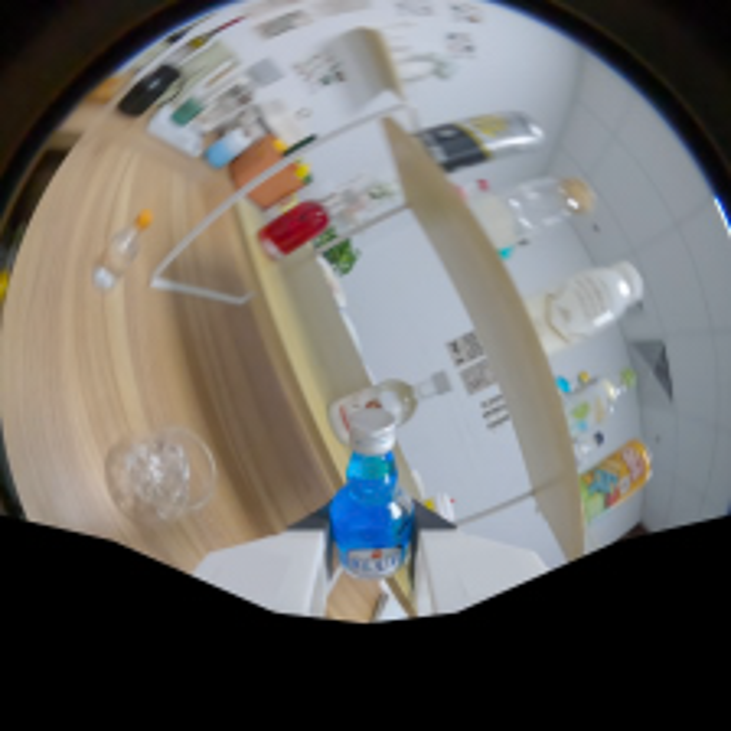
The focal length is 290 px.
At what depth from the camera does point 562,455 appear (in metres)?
0.173

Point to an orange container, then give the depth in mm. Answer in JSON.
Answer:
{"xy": [252, 161], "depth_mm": 555}

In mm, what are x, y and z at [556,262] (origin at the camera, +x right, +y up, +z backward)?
(1467, 808, -1720)

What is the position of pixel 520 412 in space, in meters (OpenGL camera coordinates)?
(0.171, -0.050, -0.280)

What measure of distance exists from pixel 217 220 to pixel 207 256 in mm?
131

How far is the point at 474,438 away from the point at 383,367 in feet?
2.825

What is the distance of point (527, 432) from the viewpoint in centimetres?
27.8

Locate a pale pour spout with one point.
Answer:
[373,419]

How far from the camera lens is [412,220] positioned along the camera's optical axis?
1916mm

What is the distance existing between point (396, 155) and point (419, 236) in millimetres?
1936

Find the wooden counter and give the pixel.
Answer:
(89,344)

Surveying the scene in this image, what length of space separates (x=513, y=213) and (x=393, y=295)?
1.913 meters

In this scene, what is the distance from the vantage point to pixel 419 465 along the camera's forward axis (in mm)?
2042

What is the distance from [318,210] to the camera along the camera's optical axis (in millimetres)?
227

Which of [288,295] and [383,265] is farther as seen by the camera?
[383,265]

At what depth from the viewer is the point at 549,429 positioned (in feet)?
0.627

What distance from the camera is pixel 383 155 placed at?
1113mm

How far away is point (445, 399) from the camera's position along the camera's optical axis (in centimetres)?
198.0

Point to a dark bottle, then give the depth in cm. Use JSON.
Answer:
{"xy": [461, 148], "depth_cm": 18.6}

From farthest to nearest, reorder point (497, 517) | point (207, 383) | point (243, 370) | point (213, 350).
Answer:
1. point (497, 517)
2. point (243, 370)
3. point (213, 350)
4. point (207, 383)

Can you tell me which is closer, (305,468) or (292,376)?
(292,376)
